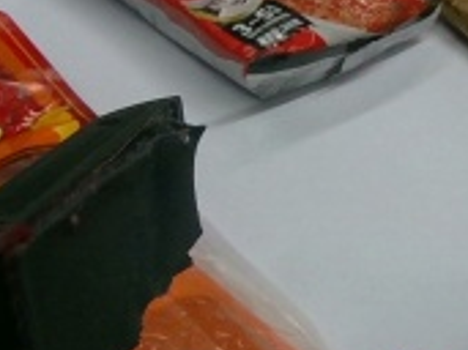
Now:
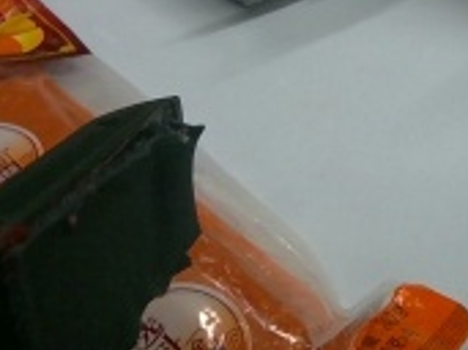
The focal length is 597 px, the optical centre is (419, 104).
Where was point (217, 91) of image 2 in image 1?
[233, 177]
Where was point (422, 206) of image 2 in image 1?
[420, 286]
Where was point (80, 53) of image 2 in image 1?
hidden
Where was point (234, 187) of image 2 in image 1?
[246, 267]
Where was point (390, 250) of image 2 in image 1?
[389, 327]
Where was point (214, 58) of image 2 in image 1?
[231, 147]
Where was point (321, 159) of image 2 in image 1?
[327, 242]
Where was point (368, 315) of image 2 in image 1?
out of view
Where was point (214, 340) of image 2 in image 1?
out of view
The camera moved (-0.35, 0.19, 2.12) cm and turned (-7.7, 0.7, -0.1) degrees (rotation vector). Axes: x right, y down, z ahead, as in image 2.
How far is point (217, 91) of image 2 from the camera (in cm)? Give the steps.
In image 1: (233, 177)
Lens distortion: small
With the camera's turn undone = (233, 177) rotated by (7.7, -0.7, 0.1) degrees = (226, 96)
Disparity in x = 226 - 217 = 9 px, too small to triangulate
Depth by eye: about 22.6 cm
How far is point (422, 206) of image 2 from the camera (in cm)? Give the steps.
In image 1: (420, 286)
Lens distortion: small
With the camera's turn undone = (420, 286) rotated by (7.7, -0.7, 0.1) degrees = (413, 201)
Disparity in x = 413 - 422 = -9 px, too small to triangulate
Depth by eye: about 20.5 cm
